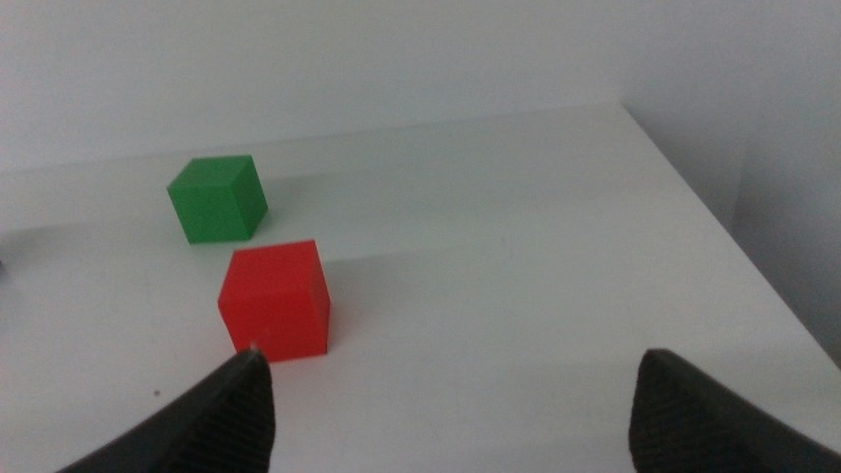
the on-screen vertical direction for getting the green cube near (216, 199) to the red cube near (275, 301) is down
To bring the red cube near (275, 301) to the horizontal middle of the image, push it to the right.
